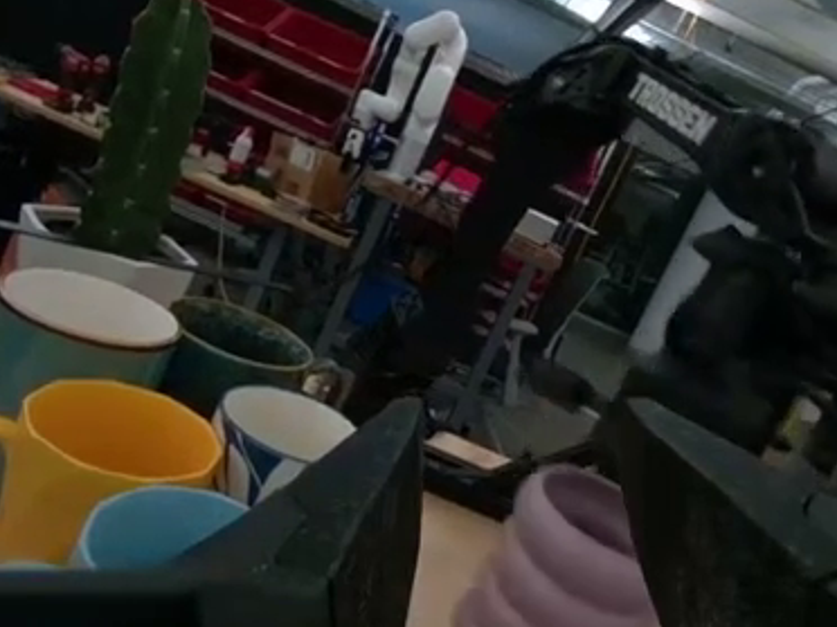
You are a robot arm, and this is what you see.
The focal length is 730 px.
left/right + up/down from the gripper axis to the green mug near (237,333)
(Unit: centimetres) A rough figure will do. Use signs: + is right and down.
[-17, 13]
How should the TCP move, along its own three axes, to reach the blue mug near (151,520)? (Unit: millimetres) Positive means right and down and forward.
[-141, 130, 157]
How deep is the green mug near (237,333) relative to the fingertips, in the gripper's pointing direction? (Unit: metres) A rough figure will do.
0.37
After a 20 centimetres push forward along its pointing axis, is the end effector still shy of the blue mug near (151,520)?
No.
